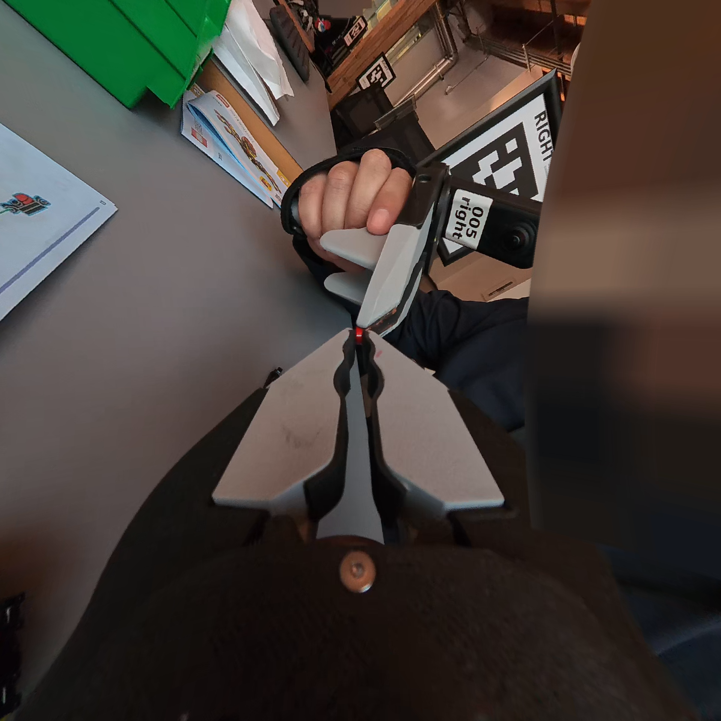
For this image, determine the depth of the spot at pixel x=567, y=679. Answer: around 40 millimetres
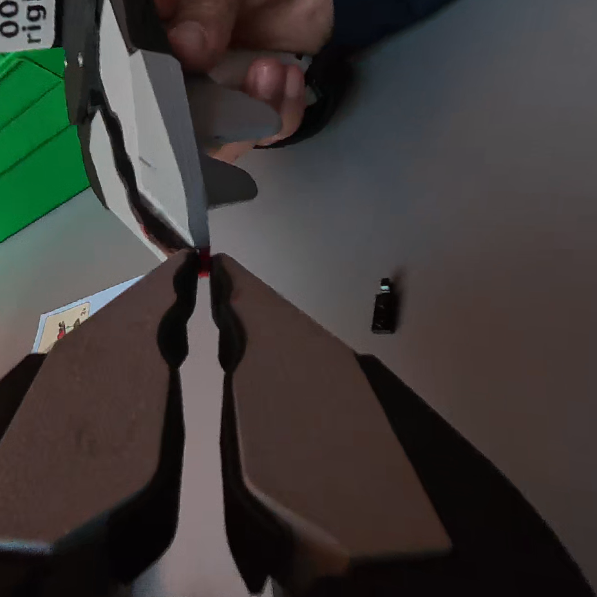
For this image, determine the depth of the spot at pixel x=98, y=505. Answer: around 65 millimetres
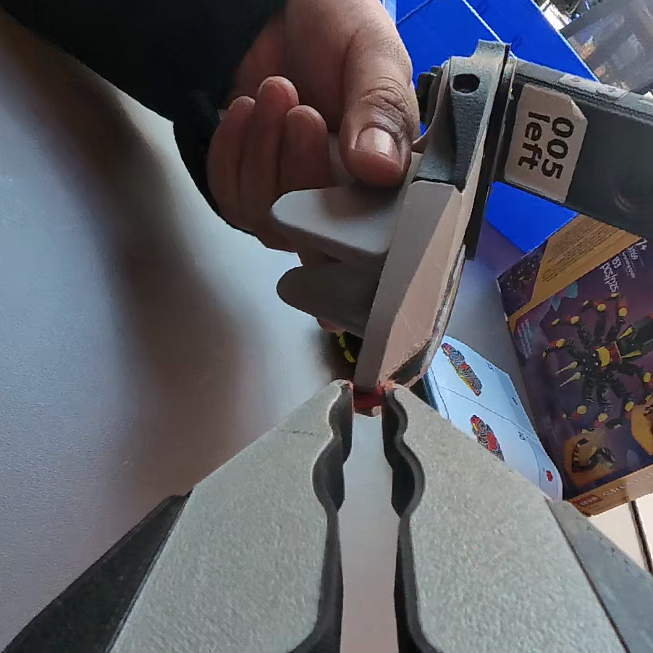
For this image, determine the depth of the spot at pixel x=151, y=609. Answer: around 72 millimetres
